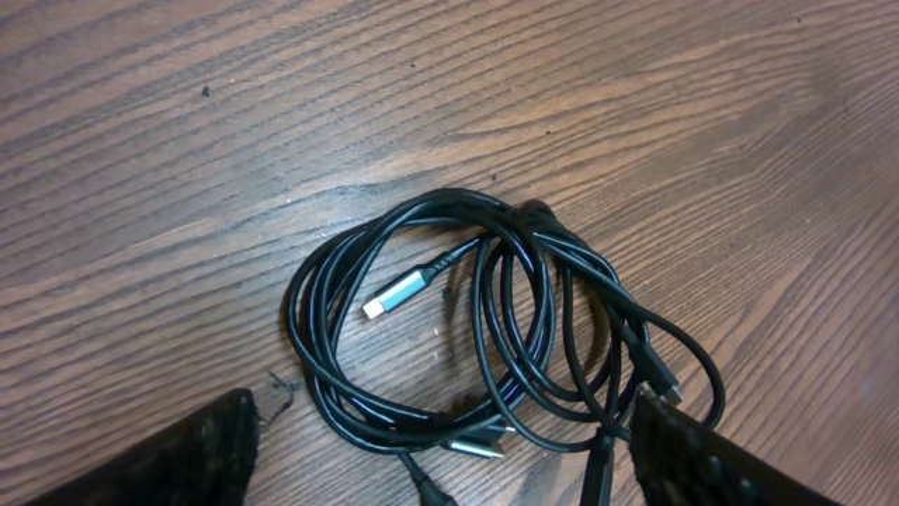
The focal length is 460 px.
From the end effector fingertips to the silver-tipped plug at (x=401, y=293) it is 10.0cm.
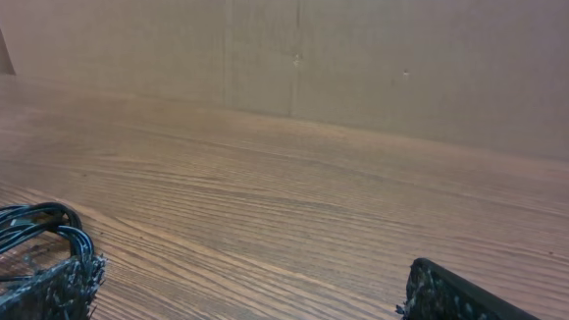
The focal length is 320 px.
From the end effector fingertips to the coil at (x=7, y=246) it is 30.8cm.
